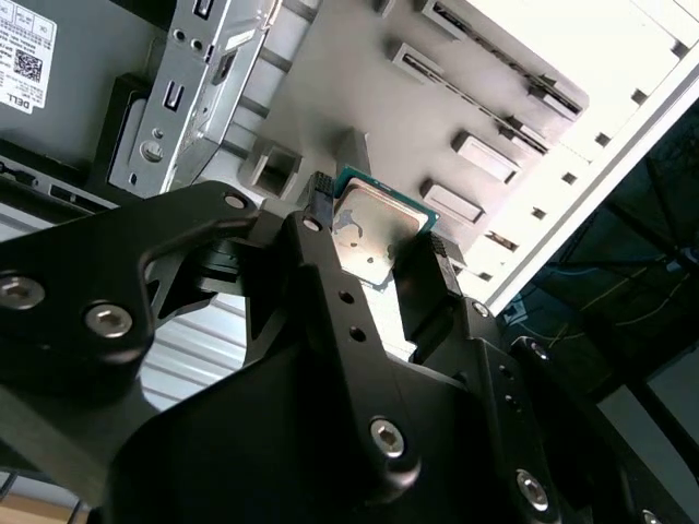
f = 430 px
the cpu at pixel (377,229) range from camera: 149 millimetres
the point at (251,87) distance from lens: 336 millimetres
measured depth of the point at (89,165): 201 millimetres
distance camera to the point at (343,371): 70 millimetres
more remote of the point at (119,289) and the point at (443,105): The point at (443,105)
